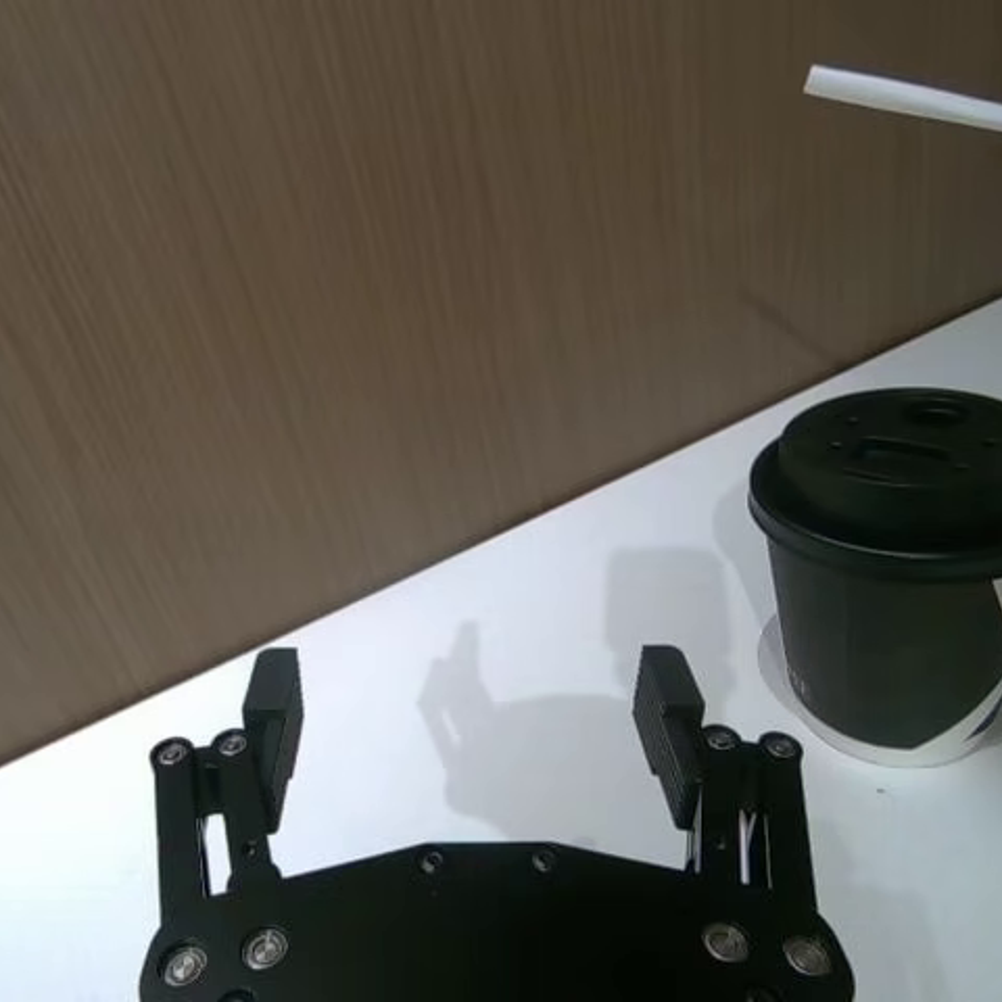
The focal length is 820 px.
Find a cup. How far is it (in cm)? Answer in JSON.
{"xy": [921, 575], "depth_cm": 21.6}
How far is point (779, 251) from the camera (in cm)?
46.8
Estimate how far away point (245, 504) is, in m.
0.377
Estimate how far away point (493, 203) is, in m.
0.377
